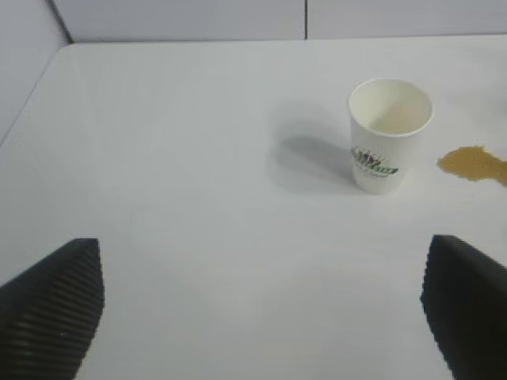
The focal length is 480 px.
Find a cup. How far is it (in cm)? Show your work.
Location: (389, 110)
Opposite edges: (390, 79), (390, 191)
Span in the image = 191 - 79 = 112 px
Real span: about 12.6 cm
Depth = focal length * real span / span in the image = 480 * 12.6 / 112 = 54.0 cm
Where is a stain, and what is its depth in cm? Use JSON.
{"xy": [471, 163], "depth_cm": 58.9}
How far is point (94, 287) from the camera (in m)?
0.117
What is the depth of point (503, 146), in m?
0.605
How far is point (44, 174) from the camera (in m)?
0.609
